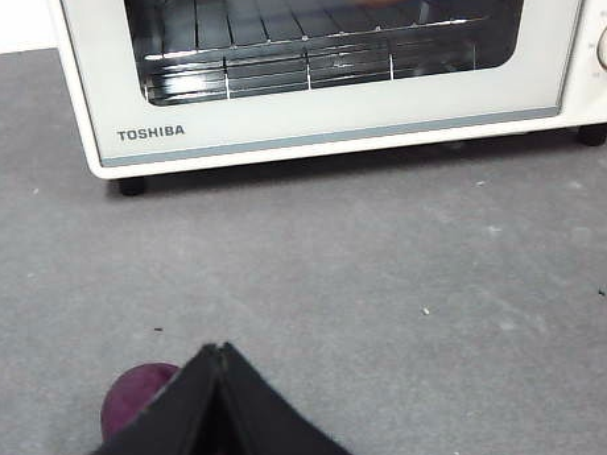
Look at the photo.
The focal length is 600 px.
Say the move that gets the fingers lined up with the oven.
0.1cm left, then 4.1cm up
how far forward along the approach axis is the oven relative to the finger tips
26.4cm
